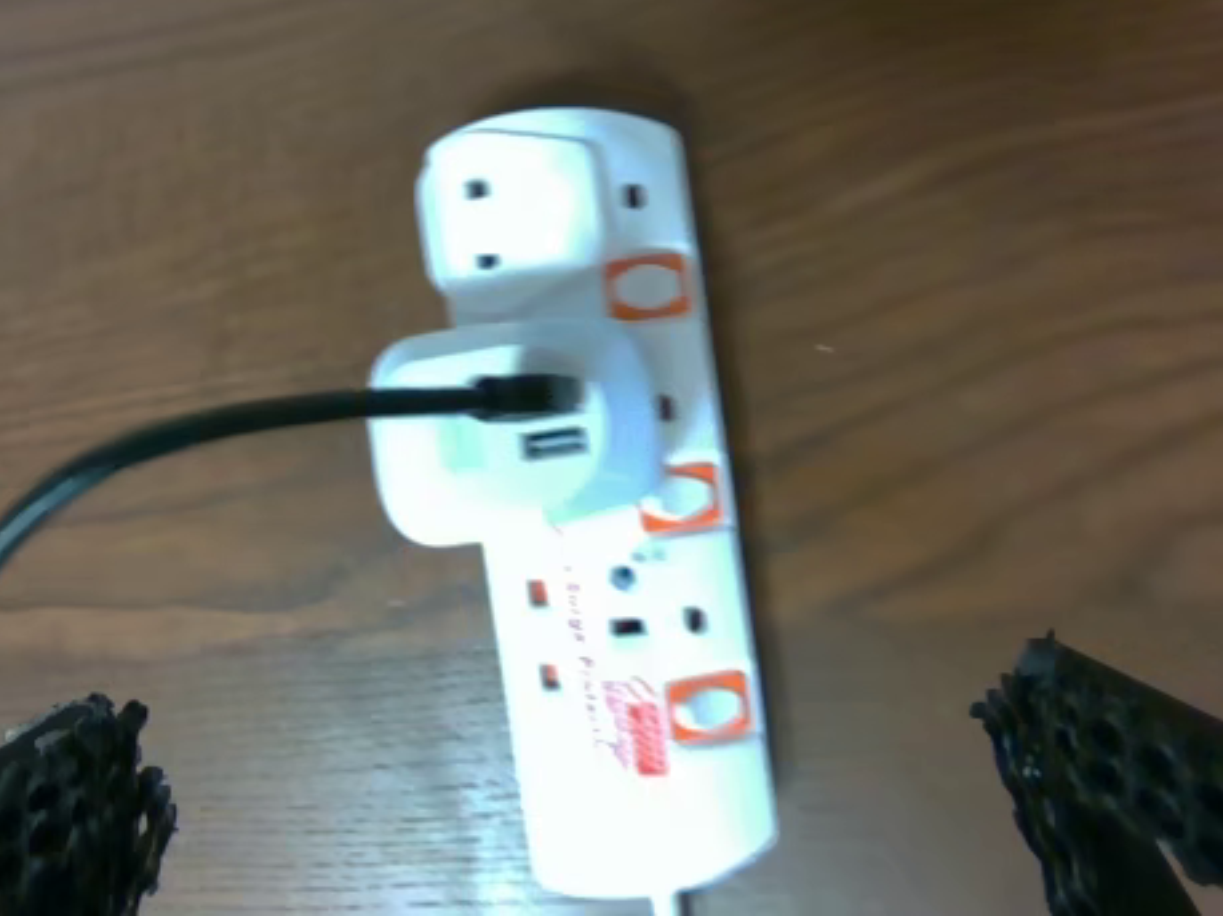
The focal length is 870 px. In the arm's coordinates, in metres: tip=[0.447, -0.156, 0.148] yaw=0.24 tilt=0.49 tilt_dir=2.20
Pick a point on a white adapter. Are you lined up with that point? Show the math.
White adapter: pixel (586, 492)
Where the gripper would land: (637, 580)
Error right in the image: about -0.008 m
Error up in the image: about 0.023 m
Image right, in the arm's axes = (cos(yaw), sin(yaw)) = (cos(0.24), sin(0.24)) = (0.971, 0.238)
Image up, in the arm's axes = (-sin(yaw), cos(yaw)) = (-0.238, 0.971)
Move = error right * image right + error up * image up = -0.008 * (0.971, 0.238) + 0.023 * (-0.238, 0.971) = (-0.013, 0.020) m
New position = tip + move = (0.447, -0.156) + (-0.013, 0.020) = (0.434, -0.136) m
Distance to move = sqrt((-0.013)^2 + 0.020^2) = 0.024 m
Lined up (within 0.02 m)? 0.024 >= 0.02, so no
